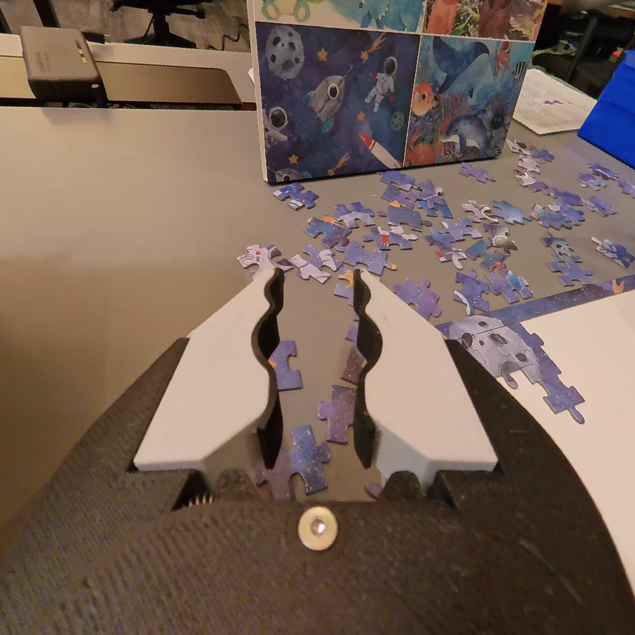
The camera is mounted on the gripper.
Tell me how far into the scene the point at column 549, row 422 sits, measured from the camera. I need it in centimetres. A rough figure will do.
The depth is 20 centimetres.
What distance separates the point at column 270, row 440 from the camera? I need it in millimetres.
Looks like 72 millimetres.
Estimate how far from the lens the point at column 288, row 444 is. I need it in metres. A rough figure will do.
0.17 metres from the camera.
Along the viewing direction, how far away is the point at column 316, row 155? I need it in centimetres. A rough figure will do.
Approximately 29 centimetres.
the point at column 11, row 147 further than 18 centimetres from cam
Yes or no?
yes
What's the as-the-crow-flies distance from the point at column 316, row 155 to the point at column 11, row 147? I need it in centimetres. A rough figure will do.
I'd say 25 centimetres.
